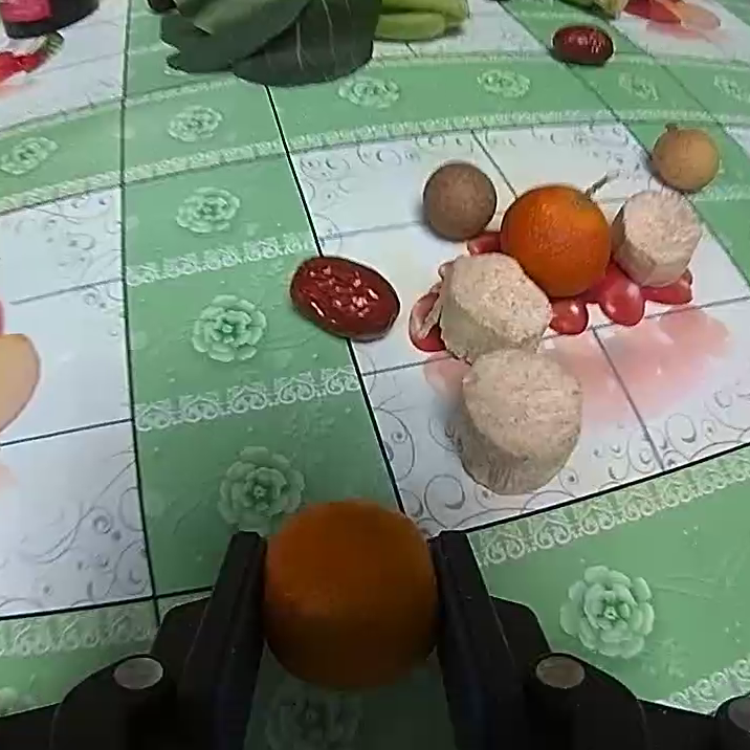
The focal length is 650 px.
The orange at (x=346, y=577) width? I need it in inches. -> About 1.1 in.
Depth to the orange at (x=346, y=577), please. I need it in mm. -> About 97 mm.
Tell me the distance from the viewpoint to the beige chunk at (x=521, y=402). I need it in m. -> About 0.138 m.
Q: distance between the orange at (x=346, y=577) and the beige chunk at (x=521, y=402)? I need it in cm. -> About 6.1 cm.
